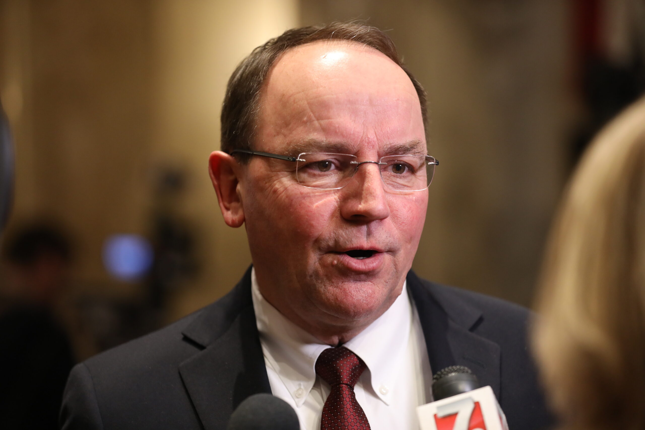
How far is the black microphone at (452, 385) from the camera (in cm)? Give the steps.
Edge pixels: (432, 392), (477, 379)
True size parallel to the image plane ≈ 3.5 cm
Size in pixels = √((477 − 432)² + (392 − 379)²) = 47 px
Focal length ≈ 2840 px
Distance = focal length × true size ÷ size in pixels = 2840 × 3.5 ÷ 47 = 211.5 cm
